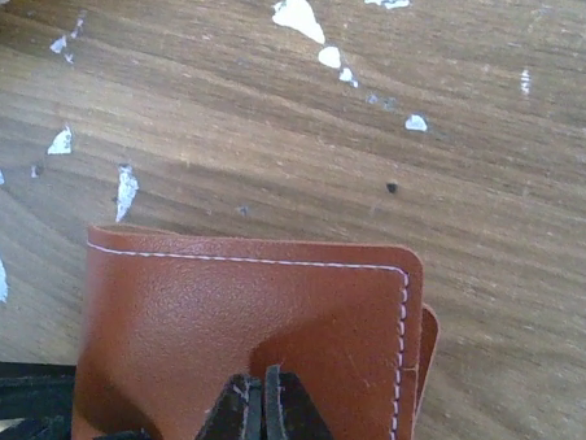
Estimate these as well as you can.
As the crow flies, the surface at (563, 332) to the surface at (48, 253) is 124mm.
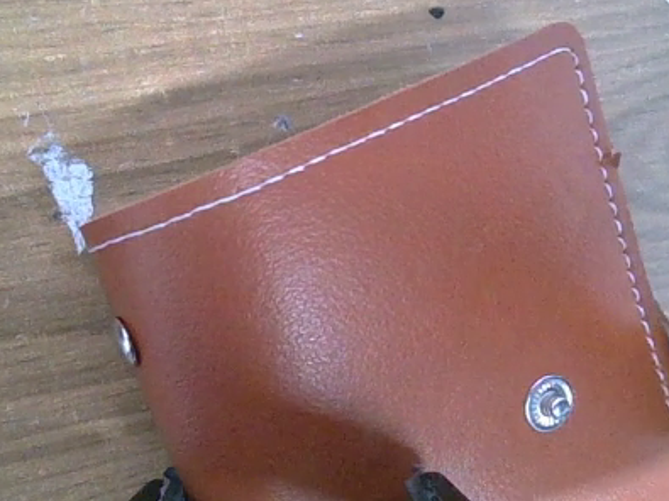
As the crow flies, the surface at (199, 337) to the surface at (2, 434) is 32mm.
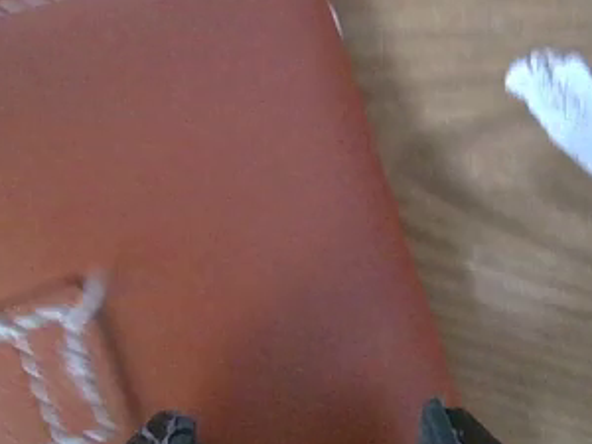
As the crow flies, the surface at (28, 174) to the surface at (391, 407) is 58mm.
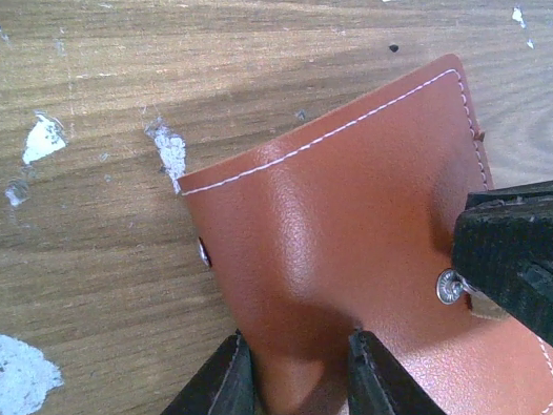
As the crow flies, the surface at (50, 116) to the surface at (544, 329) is 107mm.
